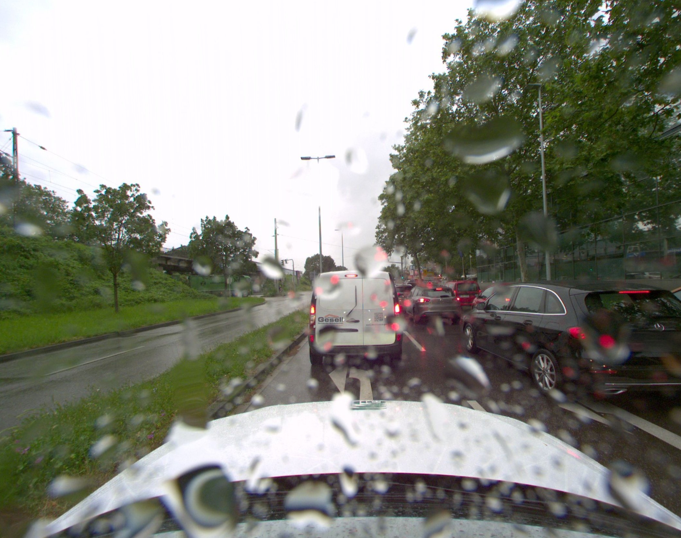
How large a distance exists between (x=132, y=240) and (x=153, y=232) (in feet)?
4.98

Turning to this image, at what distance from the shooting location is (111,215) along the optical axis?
17.5 metres

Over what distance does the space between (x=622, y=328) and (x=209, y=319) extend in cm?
2167

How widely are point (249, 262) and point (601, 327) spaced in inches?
1216

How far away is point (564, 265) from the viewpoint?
137ft

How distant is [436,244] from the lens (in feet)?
105

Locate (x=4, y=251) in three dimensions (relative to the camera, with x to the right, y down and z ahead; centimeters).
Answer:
(-2162, -105, 2156)

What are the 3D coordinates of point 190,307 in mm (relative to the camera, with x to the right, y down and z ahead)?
(-10836, 2783, 23428)

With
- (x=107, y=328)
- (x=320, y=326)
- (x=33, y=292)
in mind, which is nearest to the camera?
(x=320, y=326)

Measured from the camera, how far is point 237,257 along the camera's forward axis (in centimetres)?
3143

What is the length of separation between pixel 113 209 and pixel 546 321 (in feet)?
65.1

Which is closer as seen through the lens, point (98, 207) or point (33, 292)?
point (98, 207)

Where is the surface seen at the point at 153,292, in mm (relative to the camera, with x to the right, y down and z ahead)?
(-16277, 2086, 28457)

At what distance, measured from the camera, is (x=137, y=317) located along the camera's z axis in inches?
676

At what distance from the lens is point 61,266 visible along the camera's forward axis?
2428 centimetres

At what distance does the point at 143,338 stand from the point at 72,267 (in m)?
15.8

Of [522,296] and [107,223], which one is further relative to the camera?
[107,223]

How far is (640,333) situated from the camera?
3343 mm

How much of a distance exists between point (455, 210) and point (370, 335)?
540 inches

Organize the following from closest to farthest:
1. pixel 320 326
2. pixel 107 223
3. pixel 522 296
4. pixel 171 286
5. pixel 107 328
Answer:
1. pixel 522 296
2. pixel 320 326
3. pixel 107 328
4. pixel 107 223
5. pixel 171 286

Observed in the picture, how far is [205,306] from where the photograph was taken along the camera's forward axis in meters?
24.1

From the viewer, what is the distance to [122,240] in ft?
62.8
